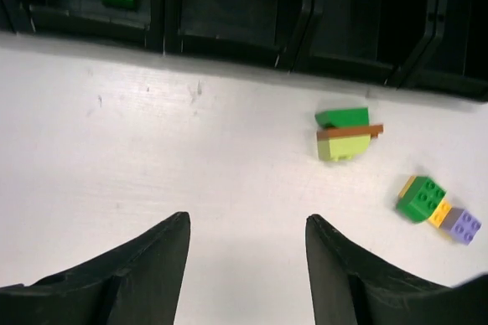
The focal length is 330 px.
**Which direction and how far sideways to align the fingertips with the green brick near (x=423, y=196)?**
19 cm to the right

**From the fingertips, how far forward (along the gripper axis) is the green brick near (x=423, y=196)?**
Roughly 14 cm

